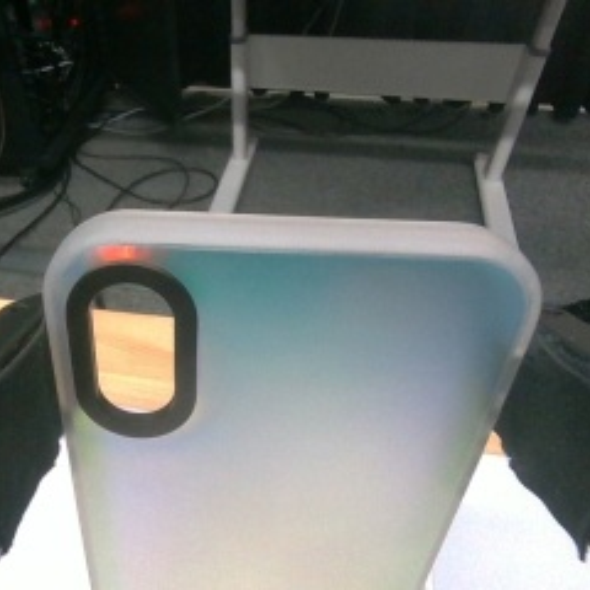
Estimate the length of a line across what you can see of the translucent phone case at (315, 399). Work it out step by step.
Actual size ≈ 6.6 cm
Edges: (60, 399), (502, 399)
Size in pixels = 502 - 60 = 442 px
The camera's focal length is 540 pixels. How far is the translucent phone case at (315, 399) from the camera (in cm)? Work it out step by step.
Distance from the camera = focal length * actual size / size in pixels = 540 * 6.6 / 442 = 8.1 cm
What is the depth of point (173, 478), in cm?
8.7
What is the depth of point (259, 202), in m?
1.569
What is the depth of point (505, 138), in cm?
143.5
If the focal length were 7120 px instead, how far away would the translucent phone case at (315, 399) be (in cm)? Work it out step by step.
Distance from the camera = focal length * actual size / size in pixels = 7120 * 6.6 / 442 = 106.3 cm
